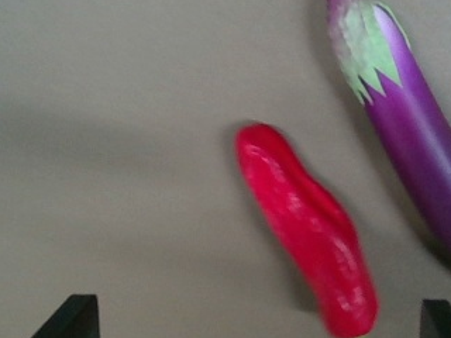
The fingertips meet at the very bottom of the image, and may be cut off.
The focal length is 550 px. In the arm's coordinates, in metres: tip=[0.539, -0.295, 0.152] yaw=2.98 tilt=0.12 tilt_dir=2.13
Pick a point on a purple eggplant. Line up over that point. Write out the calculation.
Purple eggplant: pixel (439, 175)
Spot straight below the gripper: (256, 197)
Gap right in the picture ~ 0.097 m
Gap up in the picture ~ 0.011 m
Picture right, in the arm's axes = (cos(yaw), sin(yaw)) = (cos(2.98), sin(2.98)) = (-0.987, 0.161)
Picture up, in the arm's axes = (-sin(yaw), cos(yaw)) = (-0.161, -0.987)
Move = gap right * picture right + gap up * picture up = 0.097 * (-0.987, 0.161) + 0.011 * (-0.161, -0.987) = (-0.098, 0.005) m
New position = tip + move = (0.539, -0.295) + (-0.098, 0.005) = (0.441, -0.290) m
Distance to move = sqrt((-0.098)**2 + 0.005**2) = 0.098 m
Already lined up (within 0.02 m)? 0.098 >= 0.02, so no
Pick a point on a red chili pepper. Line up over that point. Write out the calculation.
Red chili pepper: pixel (307, 220)
Spot straight below the gripper: (256, 197)
Gap right in the picture ~ 0.026 m
Gap up in the picture ~ -0.012 m
Picture right, in the arm's axes = (cos(yaw), sin(yaw)) = (cos(2.98), sin(2.98)) = (-0.987, 0.161)
Picture up, in the arm's axes = (-sin(yaw), cos(yaw)) = (-0.161, -0.987)
Move = gap right * picture right + gap up * picture up = 0.026 * (-0.987, 0.161) + (-0.012) * (-0.161, -0.987) = (-0.024, 0.016) m
New position = tip + move = (0.539, -0.295) + (-0.024, 0.016) = (0.515, -0.279) m
Distance to move = sqrt((-0.024)**2 + 0.016**2) = 0.029 m
Already lined up (within 0.02 m)? 0.029 >= 0.02, so no
